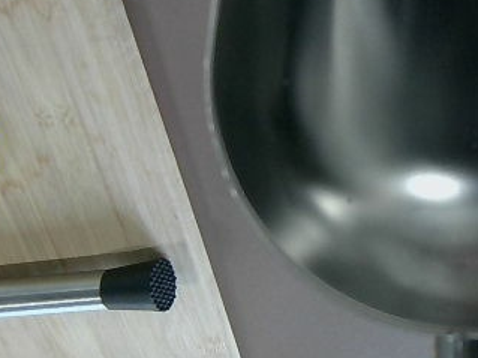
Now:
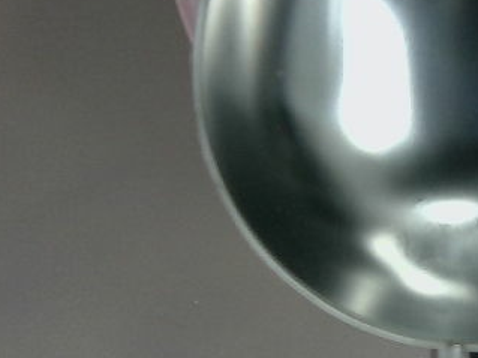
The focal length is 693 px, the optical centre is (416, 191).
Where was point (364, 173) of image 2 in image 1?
moved
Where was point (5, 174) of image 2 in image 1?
out of view
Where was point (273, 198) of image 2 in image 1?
moved
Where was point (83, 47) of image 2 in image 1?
out of view
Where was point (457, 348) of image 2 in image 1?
moved
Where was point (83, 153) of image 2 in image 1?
out of view
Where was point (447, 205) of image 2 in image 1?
moved
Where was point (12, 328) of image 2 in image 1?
out of view
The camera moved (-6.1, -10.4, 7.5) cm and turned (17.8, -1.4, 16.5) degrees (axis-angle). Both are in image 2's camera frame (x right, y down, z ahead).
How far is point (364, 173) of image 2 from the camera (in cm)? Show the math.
In image 1: it moved, so can't triangulate
Estimated depth ≈ 13.0 cm
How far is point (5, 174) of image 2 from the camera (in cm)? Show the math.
In image 1: out of view, so can't triangulate
Estimated depth ≈ 26.1 cm
